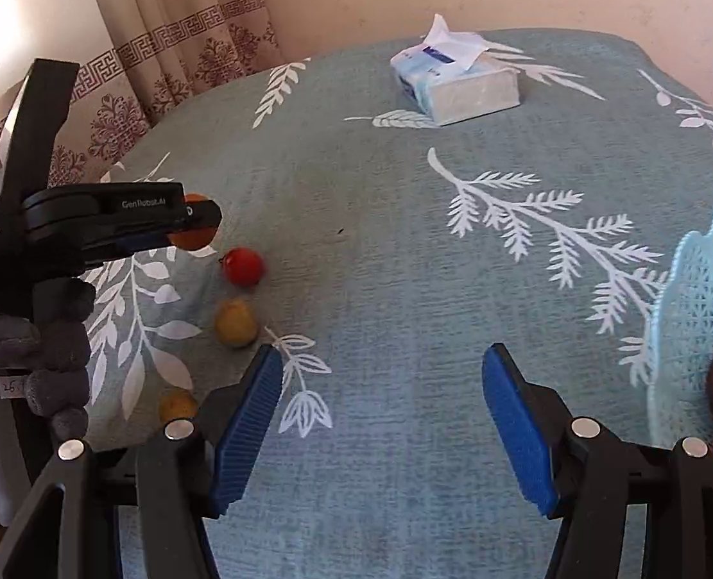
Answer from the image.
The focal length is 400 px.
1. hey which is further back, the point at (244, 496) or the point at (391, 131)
point at (391, 131)
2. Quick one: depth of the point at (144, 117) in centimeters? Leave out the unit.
58.9
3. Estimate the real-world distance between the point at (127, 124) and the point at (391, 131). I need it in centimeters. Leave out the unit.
50.3
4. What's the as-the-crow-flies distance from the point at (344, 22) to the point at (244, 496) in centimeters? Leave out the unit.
117.5
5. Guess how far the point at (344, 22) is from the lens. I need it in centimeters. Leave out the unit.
95.4
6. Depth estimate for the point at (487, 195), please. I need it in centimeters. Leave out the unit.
25.2
